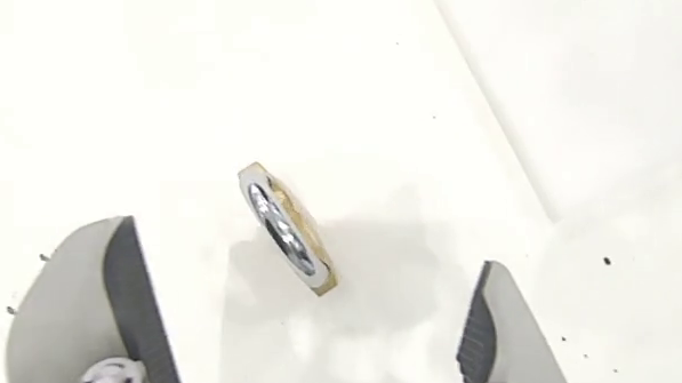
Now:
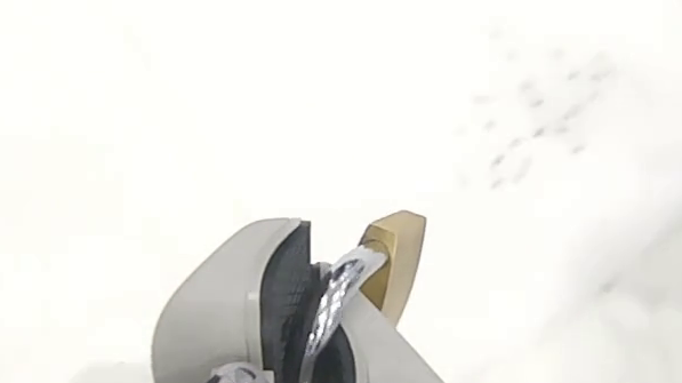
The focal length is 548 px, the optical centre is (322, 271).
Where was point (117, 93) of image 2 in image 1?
out of view
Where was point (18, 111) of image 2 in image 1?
out of view
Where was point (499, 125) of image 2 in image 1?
out of view
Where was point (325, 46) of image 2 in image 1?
out of view
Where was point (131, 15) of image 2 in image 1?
out of view
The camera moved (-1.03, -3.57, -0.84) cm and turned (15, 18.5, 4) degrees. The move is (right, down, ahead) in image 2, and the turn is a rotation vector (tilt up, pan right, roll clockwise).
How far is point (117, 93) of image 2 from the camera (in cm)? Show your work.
Same point in image 1: out of view, so can't triangulate
Estimated depth ≈ 20.7 cm
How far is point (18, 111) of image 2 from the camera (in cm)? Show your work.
Same point in image 1: out of view, so can't triangulate
Estimated depth ≈ 19.5 cm
